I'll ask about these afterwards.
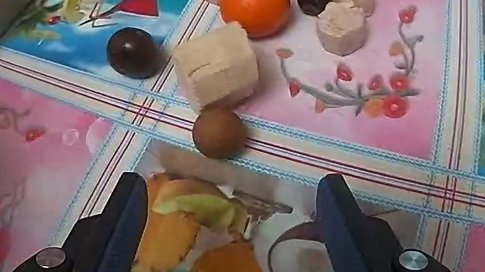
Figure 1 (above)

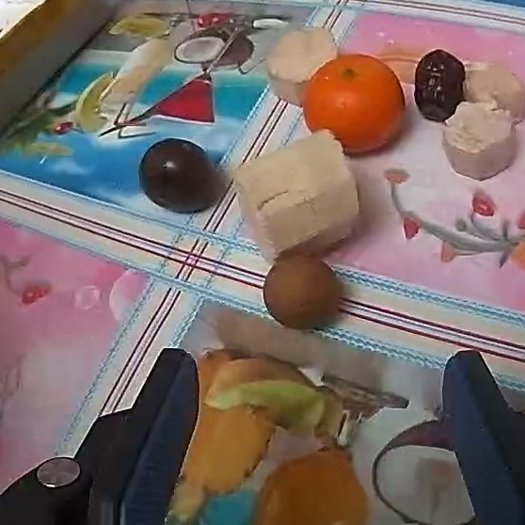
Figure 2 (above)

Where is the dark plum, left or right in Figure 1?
Left.
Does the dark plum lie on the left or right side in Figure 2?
Left.
